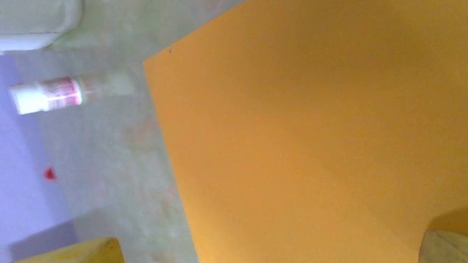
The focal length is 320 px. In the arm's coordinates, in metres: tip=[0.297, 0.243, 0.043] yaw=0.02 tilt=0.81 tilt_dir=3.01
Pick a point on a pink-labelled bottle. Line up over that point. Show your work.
Pink-labelled bottle: pixel (44, 95)
Where the gripper would land: (337, 204)
Error right in the picture ~ -0.287 m
Error up in the picture ~ 0.003 m
Picture right, in the arm's axes = (cos(yaw), sin(yaw)) = (cos(0.02), sin(0.02)) = (1.000, 0.020)
Picture up, in the arm's axes = (-sin(yaw), cos(yaw)) = (-0.020, 1.000)
Move = error right * picture right + error up * picture up = -0.287 * (1.000, 0.020) + 0.003 * (-0.020, 1.000) = (-0.287, -0.003) m
Target = tip + move = (0.297, 0.243) + (-0.287, -0.003) = (0.010, 0.240) m
Distance to move = sqrt((-0.287)**2 + (-0.003)**2) = 0.287 m
Lined up already (within 0.02 m)? 0.287 >= 0.02, so no
